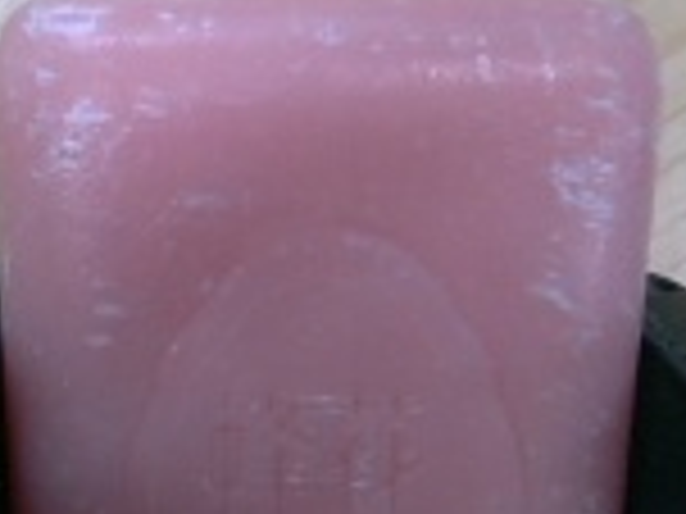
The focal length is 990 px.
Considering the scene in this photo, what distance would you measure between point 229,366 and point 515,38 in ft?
0.105

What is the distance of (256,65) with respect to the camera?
0.239 feet

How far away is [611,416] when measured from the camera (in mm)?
83

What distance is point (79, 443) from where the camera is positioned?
7.5 centimetres

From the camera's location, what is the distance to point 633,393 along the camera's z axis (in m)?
0.085

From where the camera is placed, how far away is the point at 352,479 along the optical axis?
7.7 cm

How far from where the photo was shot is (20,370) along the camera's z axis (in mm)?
77

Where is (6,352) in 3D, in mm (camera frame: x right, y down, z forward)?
(-28, 8, 78)

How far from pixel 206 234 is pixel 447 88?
0.067 ft

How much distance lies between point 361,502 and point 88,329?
0.025 meters

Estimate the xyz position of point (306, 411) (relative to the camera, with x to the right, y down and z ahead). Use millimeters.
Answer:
(-3, 12, 76)

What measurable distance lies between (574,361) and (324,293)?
0.021 metres

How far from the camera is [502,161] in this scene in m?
0.076

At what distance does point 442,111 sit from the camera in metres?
0.075

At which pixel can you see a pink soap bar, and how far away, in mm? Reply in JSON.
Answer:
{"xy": [324, 429], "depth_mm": 76}
